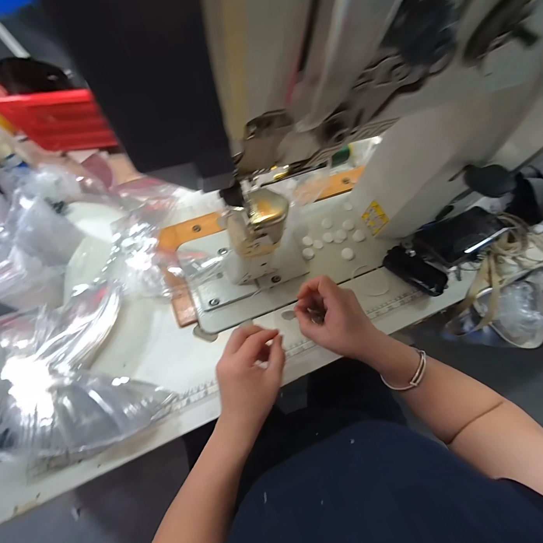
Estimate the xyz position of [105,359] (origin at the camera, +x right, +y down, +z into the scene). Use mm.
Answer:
(-243, 128, 358)

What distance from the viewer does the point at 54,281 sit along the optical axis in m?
0.409

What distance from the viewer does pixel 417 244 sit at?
47.9cm

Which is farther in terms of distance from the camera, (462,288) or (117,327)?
(462,288)

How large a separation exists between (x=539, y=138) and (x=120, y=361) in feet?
3.101

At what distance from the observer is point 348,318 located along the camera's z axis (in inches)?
11.36

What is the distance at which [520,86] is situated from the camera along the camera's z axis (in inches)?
8.43

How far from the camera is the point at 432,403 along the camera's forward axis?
31.8 centimetres

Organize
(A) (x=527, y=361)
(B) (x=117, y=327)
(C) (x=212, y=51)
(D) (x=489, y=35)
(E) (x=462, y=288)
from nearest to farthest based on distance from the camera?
(C) (x=212, y=51)
(D) (x=489, y=35)
(B) (x=117, y=327)
(E) (x=462, y=288)
(A) (x=527, y=361)

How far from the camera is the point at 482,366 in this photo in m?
1.459

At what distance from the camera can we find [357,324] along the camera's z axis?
0.957 feet

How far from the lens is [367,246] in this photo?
1.599 ft

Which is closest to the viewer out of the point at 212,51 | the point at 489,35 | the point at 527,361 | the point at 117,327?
the point at 212,51

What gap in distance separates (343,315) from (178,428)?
0.898 feet

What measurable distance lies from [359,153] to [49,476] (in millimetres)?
781

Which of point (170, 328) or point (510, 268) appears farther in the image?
point (510, 268)

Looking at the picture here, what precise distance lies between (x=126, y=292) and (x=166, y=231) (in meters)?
0.132

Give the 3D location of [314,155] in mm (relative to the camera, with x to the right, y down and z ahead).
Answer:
(37, -100, 211)

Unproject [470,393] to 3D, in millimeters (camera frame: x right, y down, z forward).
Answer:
(239, 147, 294)

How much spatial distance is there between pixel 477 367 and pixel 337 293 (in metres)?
1.728

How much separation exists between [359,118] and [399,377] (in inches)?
11.46

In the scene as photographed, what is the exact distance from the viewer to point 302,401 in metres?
0.578

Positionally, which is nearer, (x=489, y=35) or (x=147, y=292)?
(x=489, y=35)
